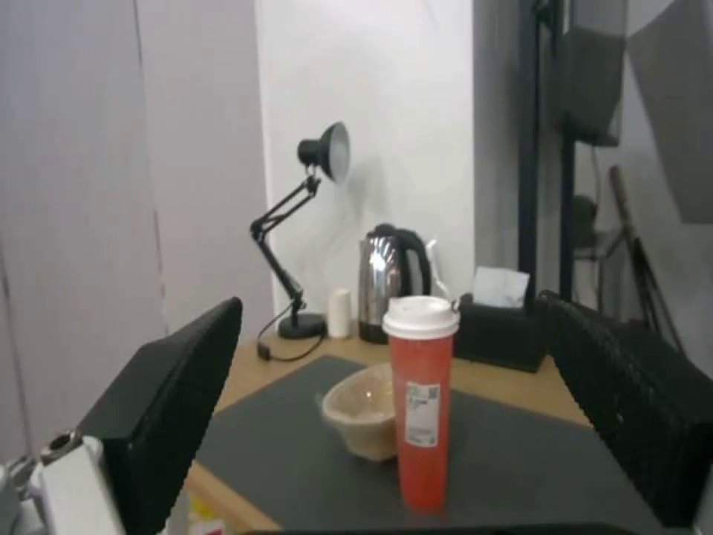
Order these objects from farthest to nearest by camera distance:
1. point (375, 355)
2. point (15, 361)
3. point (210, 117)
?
point (210, 117) → point (15, 361) → point (375, 355)

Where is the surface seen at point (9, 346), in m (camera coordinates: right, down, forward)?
(-1.035, 0.177, 1.062)

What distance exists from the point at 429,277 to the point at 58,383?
1.185m

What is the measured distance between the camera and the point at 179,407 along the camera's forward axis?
0.082 m

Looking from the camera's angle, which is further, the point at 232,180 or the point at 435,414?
the point at 232,180

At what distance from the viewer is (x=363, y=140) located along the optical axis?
1.121m

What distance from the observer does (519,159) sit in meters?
0.936

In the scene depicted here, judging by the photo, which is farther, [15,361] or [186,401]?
[15,361]

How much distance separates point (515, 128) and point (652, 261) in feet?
8.297

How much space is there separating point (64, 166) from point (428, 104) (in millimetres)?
1119

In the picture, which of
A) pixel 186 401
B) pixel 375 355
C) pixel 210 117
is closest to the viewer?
pixel 186 401

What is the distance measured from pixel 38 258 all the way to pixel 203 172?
0.535 m

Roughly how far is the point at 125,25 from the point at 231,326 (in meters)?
1.435

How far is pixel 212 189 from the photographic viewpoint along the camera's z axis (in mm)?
1370

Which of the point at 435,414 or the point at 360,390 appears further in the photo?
the point at 360,390

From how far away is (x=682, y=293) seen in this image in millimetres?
2692

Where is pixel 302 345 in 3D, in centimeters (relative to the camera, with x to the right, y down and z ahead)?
(-15.4, 16.5, 100.7)

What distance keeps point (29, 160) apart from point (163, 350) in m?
1.374

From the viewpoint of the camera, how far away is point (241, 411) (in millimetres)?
687

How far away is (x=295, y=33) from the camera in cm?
125.5

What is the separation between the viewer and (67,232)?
3.694 feet

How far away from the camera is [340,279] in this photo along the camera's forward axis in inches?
49.57

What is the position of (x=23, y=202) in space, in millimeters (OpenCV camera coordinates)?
(-995, -144, 1063)
